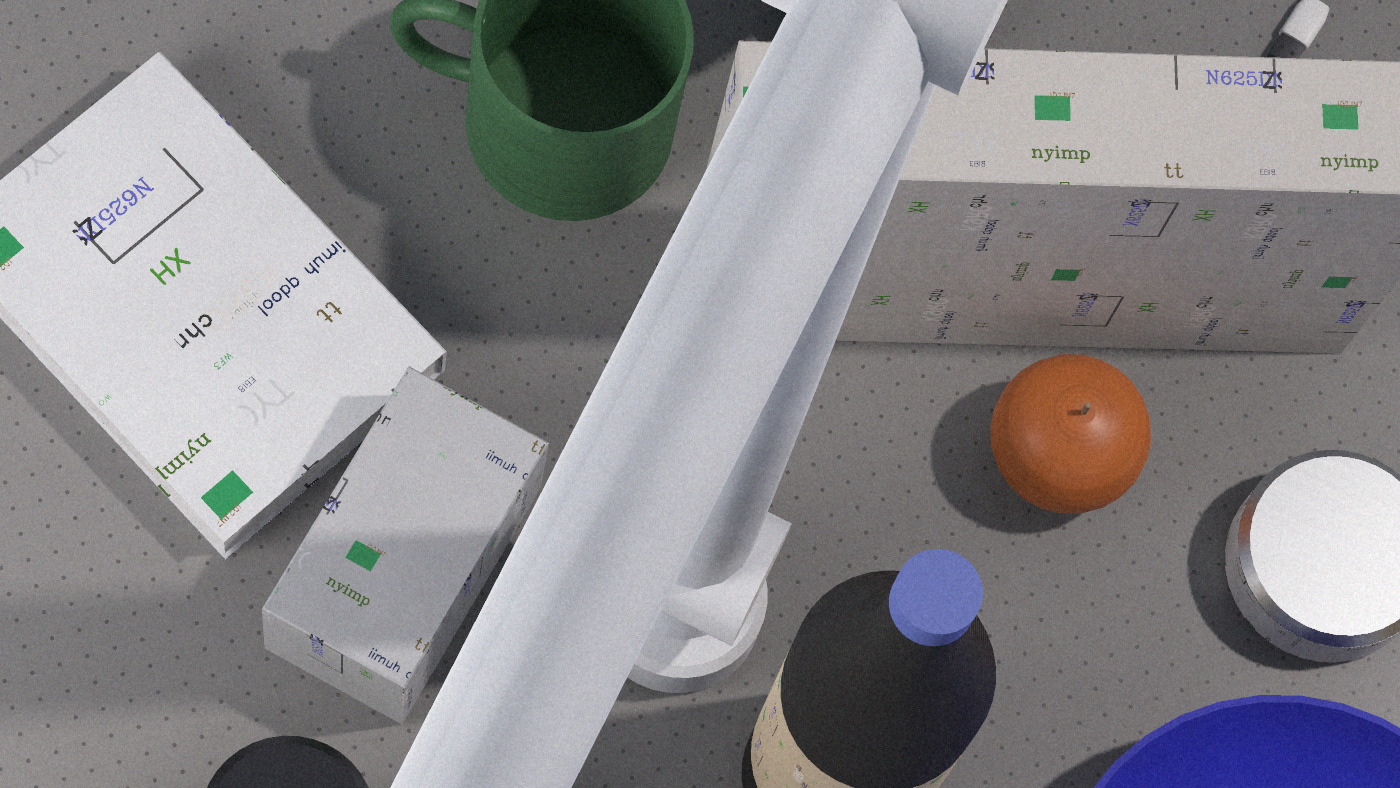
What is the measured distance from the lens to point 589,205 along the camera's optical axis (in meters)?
1.690

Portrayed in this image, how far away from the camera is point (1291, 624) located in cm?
164.5

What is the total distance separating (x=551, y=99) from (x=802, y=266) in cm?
69.5

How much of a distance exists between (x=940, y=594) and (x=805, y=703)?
4.58 inches

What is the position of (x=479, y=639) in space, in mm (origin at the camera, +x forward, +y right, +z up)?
(1025, -57, -63)

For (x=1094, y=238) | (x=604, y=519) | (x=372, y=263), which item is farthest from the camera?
(x=372, y=263)

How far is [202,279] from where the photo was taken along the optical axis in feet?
5.430

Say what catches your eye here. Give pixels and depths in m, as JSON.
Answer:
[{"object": "plug", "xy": [1300, 29], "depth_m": 1.754}, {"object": "can", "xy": [1320, 556], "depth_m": 1.653}]

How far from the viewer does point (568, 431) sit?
5.504 feet

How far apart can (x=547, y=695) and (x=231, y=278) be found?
0.671m

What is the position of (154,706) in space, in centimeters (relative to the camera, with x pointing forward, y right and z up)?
(162.7, -22.2, -12.7)

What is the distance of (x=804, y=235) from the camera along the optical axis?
1.034 m

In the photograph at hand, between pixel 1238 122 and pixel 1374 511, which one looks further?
pixel 1374 511

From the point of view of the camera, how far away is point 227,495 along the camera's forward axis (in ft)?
5.342

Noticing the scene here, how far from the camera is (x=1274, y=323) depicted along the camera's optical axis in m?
1.679

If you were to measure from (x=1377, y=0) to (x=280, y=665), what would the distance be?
56.8 centimetres

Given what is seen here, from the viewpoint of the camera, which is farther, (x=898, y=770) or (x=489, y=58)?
(x=489, y=58)

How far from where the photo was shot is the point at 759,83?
1046 mm
